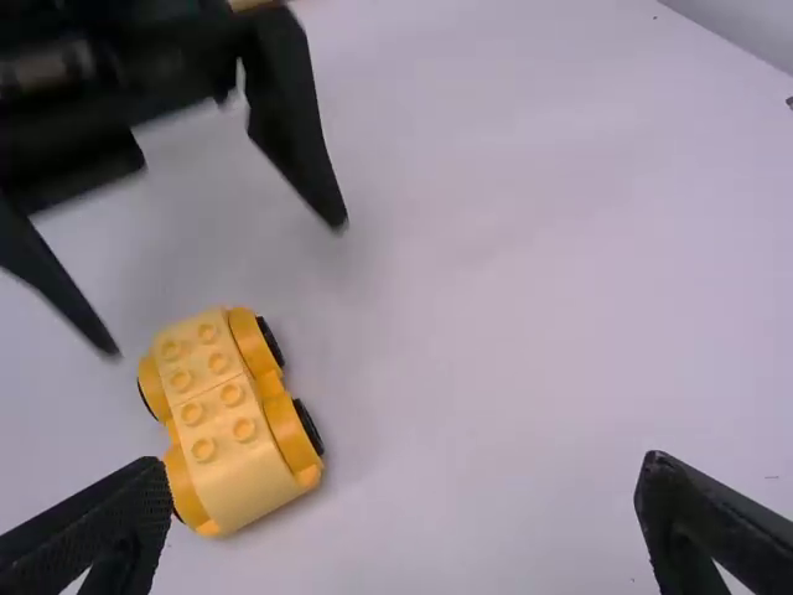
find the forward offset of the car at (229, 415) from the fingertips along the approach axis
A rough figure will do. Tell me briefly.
Roughly 8 cm ahead of the tips.
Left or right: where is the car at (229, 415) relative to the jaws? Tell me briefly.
Left!
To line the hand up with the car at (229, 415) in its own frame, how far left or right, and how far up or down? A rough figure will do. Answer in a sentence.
Go 7 cm to the left and 5 cm down.
